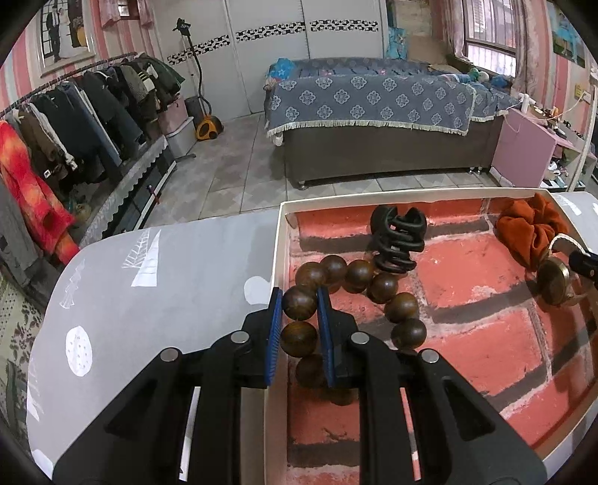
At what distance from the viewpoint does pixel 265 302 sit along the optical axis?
0.521 feet

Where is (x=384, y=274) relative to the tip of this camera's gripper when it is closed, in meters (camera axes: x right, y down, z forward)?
(0.059, -0.010, 0.017)

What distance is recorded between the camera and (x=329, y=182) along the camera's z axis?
59.86 inches

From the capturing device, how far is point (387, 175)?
4.935ft

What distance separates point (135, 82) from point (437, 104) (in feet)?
6.869

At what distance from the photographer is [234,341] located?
0.072 metres

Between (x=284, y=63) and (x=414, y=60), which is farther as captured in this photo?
(x=414, y=60)

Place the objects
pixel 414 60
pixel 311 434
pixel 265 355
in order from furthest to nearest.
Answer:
pixel 414 60, pixel 311 434, pixel 265 355

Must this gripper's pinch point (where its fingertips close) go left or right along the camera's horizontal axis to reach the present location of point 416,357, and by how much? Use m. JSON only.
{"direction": "right", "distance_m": 0.040}

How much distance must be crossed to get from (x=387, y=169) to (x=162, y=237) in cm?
146.5

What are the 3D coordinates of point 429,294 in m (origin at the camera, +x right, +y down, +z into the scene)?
(0.095, 0.041, 0.146)

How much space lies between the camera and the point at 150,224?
1522 millimetres

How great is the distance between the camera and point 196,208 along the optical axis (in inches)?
60.64

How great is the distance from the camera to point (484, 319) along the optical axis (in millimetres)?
121

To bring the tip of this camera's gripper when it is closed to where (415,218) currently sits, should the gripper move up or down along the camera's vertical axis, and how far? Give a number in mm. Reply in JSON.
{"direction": "up", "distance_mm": 48}

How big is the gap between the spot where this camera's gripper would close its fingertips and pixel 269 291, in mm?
40

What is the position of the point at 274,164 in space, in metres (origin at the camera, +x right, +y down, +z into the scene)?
(-0.194, -0.590, 1.794)

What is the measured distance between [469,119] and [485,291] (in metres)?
1.582

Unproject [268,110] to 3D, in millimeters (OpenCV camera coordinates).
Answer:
(-157, -669, 1086)

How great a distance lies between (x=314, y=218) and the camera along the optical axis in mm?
193

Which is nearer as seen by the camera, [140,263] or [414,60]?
[140,263]

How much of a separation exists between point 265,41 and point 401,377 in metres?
3.279

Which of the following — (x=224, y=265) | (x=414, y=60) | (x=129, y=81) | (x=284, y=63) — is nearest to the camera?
(x=224, y=265)

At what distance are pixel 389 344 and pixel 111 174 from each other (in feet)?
5.233

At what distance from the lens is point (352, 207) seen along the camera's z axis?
0.186m

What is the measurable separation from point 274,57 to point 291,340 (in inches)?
127.12

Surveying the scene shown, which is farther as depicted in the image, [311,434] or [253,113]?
[253,113]
